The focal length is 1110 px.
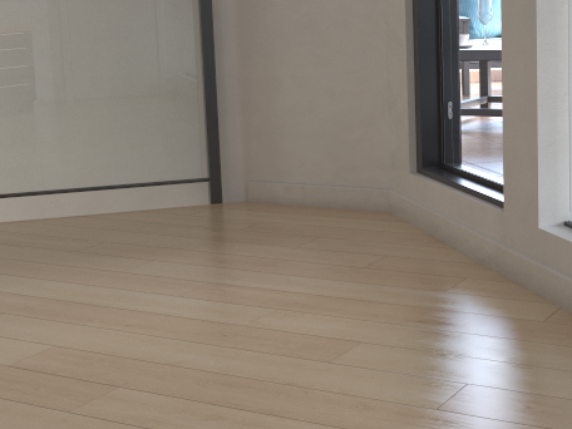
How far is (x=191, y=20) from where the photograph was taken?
4.89 metres

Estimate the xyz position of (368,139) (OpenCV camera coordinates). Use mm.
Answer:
(348, -316, 4684)

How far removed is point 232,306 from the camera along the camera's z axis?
11.0 feet

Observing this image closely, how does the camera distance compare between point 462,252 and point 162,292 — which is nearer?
point 162,292

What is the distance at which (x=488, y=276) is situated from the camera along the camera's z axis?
3571mm

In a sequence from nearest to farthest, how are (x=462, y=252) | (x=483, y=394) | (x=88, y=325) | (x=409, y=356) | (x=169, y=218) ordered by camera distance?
1. (x=483, y=394)
2. (x=409, y=356)
3. (x=88, y=325)
4. (x=462, y=252)
5. (x=169, y=218)

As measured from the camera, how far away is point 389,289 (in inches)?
137

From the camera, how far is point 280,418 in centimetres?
247

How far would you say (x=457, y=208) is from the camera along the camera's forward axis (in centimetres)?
395

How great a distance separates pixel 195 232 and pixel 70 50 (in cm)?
103

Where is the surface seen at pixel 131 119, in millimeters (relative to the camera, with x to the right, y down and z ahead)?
(-683, -418, 4908)

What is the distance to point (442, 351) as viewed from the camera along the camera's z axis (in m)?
2.86

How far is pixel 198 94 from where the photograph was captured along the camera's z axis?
511 cm

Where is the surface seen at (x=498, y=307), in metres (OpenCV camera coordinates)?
(0.62, 0.27, 3.22)

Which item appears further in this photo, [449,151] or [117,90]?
[117,90]

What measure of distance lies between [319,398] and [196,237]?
1.85m

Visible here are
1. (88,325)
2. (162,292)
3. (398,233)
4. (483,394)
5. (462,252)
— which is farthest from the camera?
(398,233)

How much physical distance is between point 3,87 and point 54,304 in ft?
5.23

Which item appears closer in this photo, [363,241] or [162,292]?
[162,292]

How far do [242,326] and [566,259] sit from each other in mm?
940

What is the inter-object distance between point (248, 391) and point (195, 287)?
39.4 inches

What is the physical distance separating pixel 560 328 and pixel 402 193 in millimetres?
1602

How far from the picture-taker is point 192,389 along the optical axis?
267 cm
